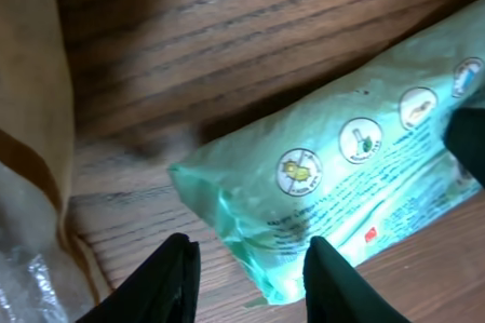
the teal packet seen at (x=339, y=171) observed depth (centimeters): 9.8
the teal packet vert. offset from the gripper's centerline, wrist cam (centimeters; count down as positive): -1.8
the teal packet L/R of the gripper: right
